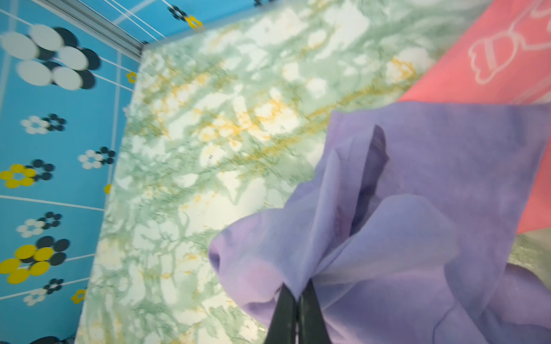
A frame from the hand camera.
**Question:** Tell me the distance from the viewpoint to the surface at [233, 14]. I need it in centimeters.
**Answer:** 43 centimeters

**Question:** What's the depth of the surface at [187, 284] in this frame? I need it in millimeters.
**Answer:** 358 millimeters

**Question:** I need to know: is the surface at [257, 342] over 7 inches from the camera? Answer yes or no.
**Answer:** yes

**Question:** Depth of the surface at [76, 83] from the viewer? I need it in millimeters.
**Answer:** 536 millimeters

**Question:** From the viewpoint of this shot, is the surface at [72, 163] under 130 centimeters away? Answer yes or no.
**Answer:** yes

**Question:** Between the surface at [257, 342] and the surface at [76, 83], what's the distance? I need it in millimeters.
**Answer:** 670 millimeters

